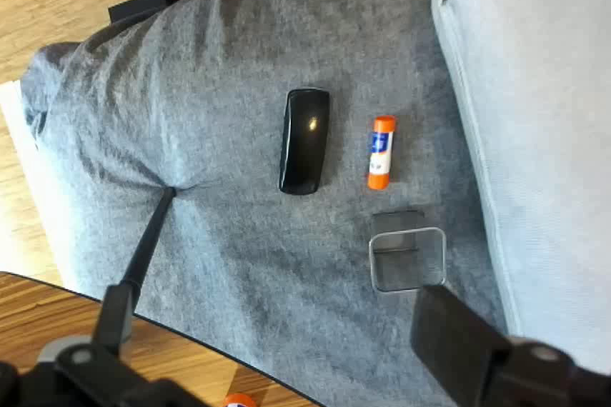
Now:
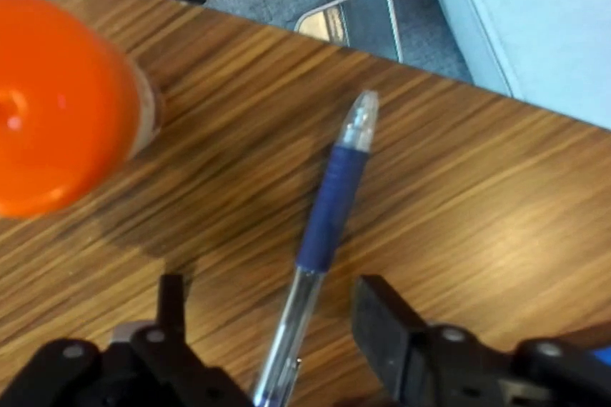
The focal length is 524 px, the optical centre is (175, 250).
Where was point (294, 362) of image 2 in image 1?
out of view
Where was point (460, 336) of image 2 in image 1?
on the gripper
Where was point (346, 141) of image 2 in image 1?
out of view
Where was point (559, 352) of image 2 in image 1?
on the gripper
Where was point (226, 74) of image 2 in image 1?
out of view
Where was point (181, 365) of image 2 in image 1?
on the gripper
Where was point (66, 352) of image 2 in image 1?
on the gripper
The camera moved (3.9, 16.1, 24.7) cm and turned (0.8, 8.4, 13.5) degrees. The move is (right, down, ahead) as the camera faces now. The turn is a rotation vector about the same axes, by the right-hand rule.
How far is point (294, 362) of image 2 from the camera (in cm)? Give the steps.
In image 1: out of view, so can't triangulate
Estimated depth ≈ 17.9 cm
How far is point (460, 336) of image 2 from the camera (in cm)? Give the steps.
In image 1: it moves with the camera, so can't triangulate
Estimated depth ≈ 12.3 cm
